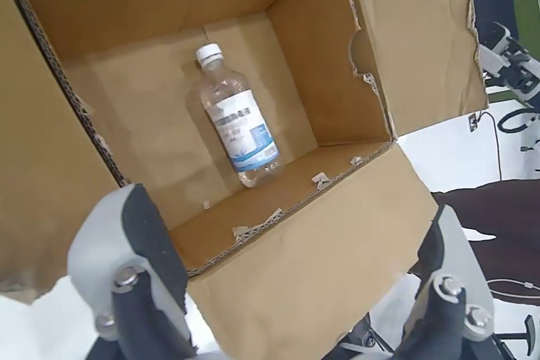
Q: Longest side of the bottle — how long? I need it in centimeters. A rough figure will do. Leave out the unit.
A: 18
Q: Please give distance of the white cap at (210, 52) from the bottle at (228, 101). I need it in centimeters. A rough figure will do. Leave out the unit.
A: 6
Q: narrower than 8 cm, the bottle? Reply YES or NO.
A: YES
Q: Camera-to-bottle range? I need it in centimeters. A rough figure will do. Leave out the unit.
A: 33
